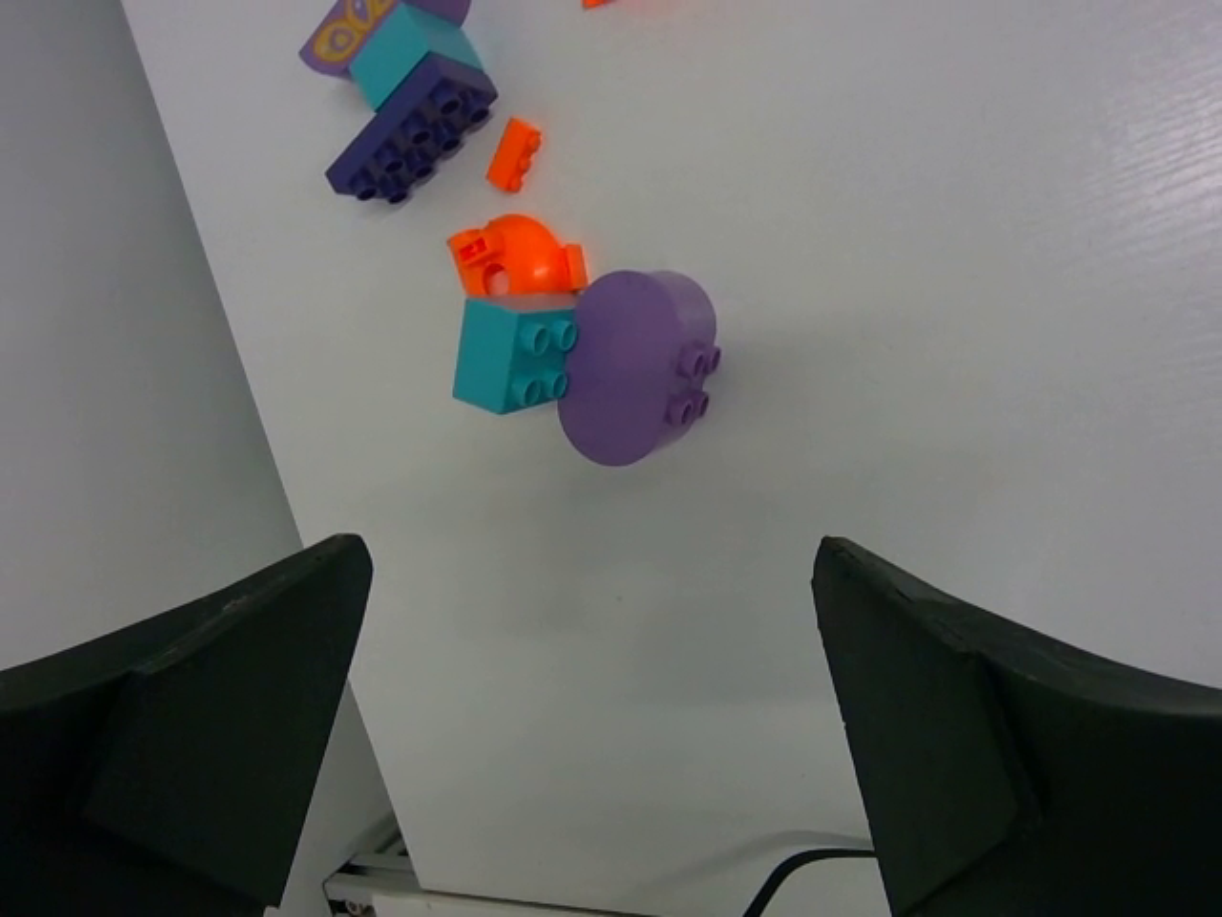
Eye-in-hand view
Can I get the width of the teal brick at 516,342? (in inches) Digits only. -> 1.4
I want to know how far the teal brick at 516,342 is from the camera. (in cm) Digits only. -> 21.7
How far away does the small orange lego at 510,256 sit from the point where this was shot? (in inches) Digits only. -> 10.6
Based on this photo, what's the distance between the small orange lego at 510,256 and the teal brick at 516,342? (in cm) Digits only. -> 6.7
